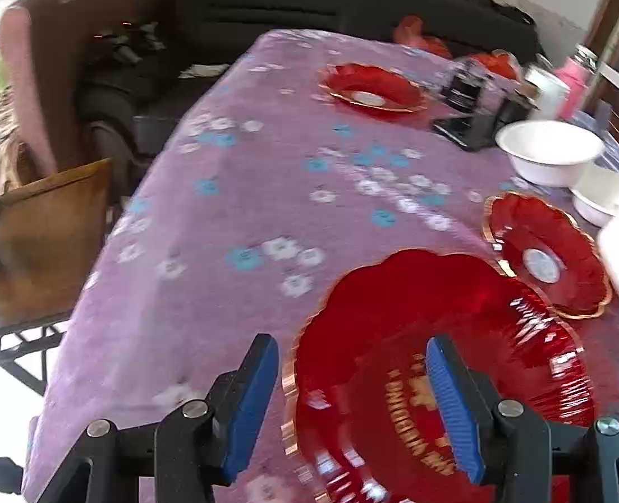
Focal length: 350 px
measured depth of the dark sofa at (354, 13): 124.7 cm.
the pink bottle at (572, 77) camera depth: 51.8 cm.
distance the pink bottle at (572, 77) to the spot at (536, 425): 81.0 cm.
lens-to-spot at (269, 303) distance: 24.0 cm.
measured distance the spot at (526, 340) to the spot at (400, 377): 9.9 cm.
the spot at (400, 377) range from camera: 21.0 cm.
